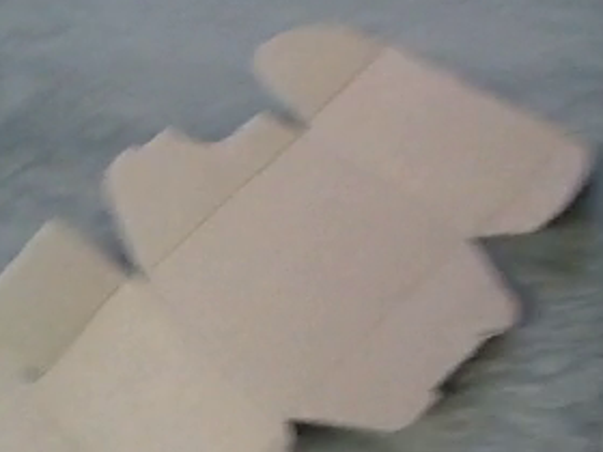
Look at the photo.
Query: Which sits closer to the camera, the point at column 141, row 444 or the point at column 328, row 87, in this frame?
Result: The point at column 141, row 444.
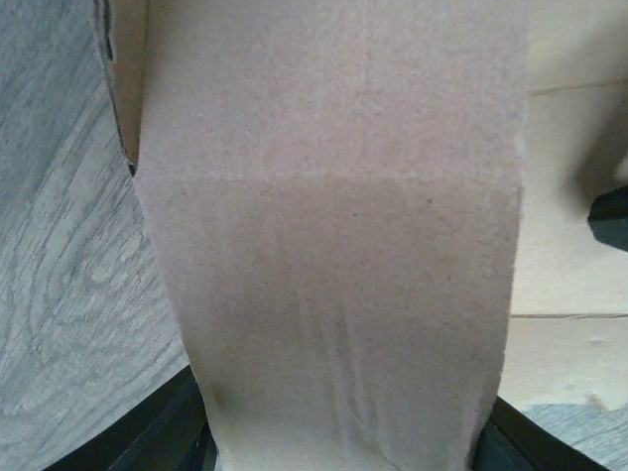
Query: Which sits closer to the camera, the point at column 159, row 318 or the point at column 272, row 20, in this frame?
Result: The point at column 272, row 20.
